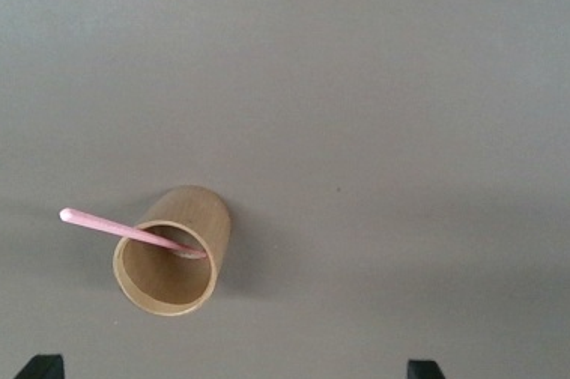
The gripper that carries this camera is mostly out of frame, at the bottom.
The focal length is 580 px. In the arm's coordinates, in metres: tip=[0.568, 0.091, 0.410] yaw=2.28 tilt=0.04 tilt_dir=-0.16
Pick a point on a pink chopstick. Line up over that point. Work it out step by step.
Pink chopstick: at (72, 217)
Where the gripper would land: (276, 162)
Gap right in the picture ~ -0.125 m
Gap up in the picture ~ -0.004 m
Picture right, in the arm's axes = (cos(yaw), sin(yaw)) = (cos(2.28), sin(2.28)) = (-0.651, 0.759)
Picture up, in the arm's axes = (-sin(yaw), cos(yaw)) = (-0.759, -0.651)
Move = gap right * picture right + gap up * picture up = -0.125 * (-0.651, 0.759) + (-0.004) * (-0.759, -0.651) = (0.084, -0.092) m
Target = tip + move = (0.568, 0.091) + (0.084, -0.092) = (0.652, -0.001) m
Distance to move = sqrt(0.084**2 + (-0.092)**2) = 0.125 m
Lined up before the move (within 0.02 m)? 0.125 >= 0.02, so no
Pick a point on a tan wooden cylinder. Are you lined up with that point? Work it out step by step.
Tan wooden cylinder: at (166, 281)
Where the gripper would land: (276, 162)
Gap right in the picture ~ -0.097 m
Gap up in the picture ~ -0.096 m
Picture right, in the arm's axes = (cos(yaw), sin(yaw)) = (cos(2.28), sin(2.28)) = (-0.651, 0.759)
Picture up, in the arm's axes = (-sin(yaw), cos(yaw)) = (-0.759, -0.651)
Move = gap right * picture right + gap up * picture up = -0.097 * (-0.651, 0.759) + (-0.096) * (-0.759, -0.651) = (0.136, -0.011) m
Target = tip + move = (0.568, 0.091) + (0.136, -0.011) = (0.704, 0.080) m
Distance to move = sqrt(0.136**2 + (-0.011)**2) = 0.136 m
Lined up (within 0.02 m)? 0.136 >= 0.02, so no
